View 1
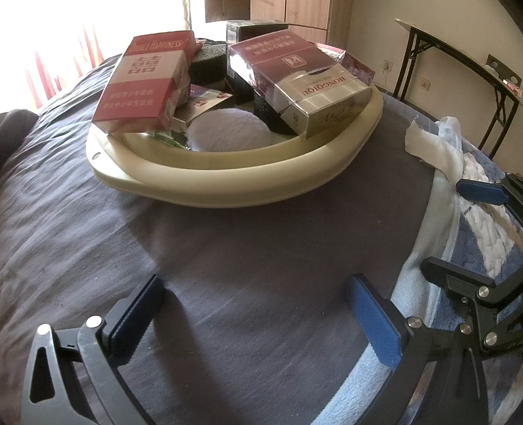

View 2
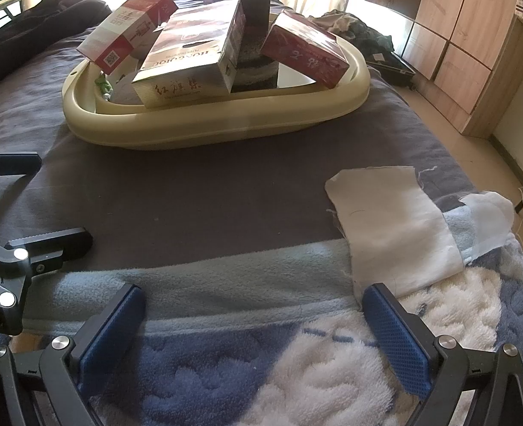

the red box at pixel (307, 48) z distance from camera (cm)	14.2
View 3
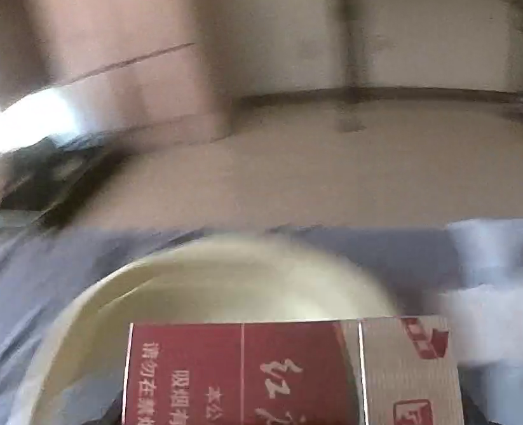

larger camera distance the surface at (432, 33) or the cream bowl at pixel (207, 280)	surface at (432, 33)
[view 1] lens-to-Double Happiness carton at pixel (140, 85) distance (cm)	9.7
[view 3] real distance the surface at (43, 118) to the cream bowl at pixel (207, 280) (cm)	170.6
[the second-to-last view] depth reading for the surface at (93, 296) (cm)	10.6
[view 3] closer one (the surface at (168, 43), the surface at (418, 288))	surface at (418, 288)
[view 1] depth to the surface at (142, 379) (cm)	7.6
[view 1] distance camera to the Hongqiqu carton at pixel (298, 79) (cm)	11.3
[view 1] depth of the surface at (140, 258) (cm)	11.3
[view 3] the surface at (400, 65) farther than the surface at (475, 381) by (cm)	138.8
